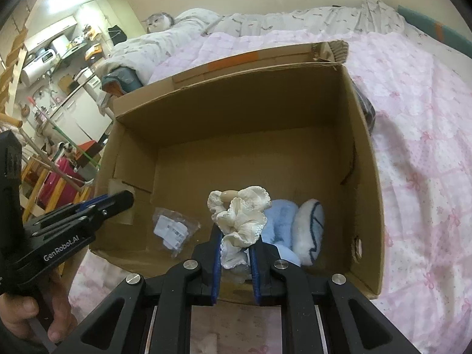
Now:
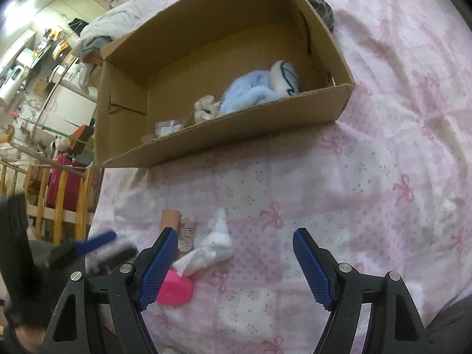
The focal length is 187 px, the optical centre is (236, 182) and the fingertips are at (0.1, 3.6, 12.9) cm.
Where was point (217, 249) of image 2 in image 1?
out of view
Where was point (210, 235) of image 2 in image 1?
out of view
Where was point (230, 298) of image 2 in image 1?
out of view
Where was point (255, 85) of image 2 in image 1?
[277, 224]
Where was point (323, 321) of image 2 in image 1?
out of view
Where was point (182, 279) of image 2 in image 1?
out of view
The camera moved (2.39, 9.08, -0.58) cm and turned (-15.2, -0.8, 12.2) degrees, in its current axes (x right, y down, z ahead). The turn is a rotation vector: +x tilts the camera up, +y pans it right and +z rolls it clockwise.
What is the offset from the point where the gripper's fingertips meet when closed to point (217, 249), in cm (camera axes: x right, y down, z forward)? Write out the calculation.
Same point in image 1: out of view, so can't triangulate
Estimated depth ~ 16.2 cm
Right of the camera ~ -1.7 cm
Down from the camera ~ 6.1 cm
Offset = (right, down, depth) - fingertips = (-1.7, 6.1, 16.2) - (0.1, 3.6, 12.9) = (-1.8, 2.5, 3.3) cm
Would closing now pinch that exact spot? no
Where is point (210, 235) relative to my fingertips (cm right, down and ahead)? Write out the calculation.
Same point in image 1: out of view, so can't triangulate
Estimated depth ~ 16.8 cm
Right of the camera ~ -2.4 cm
Down from the camera ~ 4.9 cm
Offset = (right, down, depth) - fingertips = (-2.4, 4.9, 16.8) - (0.1, 3.6, 12.9) = (-2.5, 1.3, 3.9) cm
Would closing now pinch that exact spot? no
